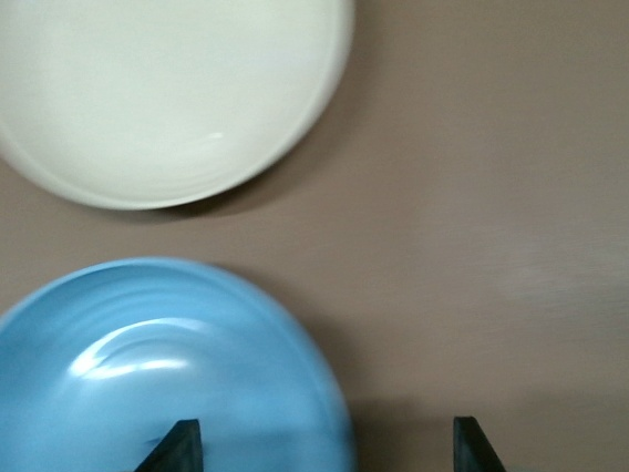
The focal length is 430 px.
| offset from gripper axis to the blue plate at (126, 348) (mm; positive means right and down) | [-108, -11] |
| fingertip plane to the blue plate (mm) | 60 |
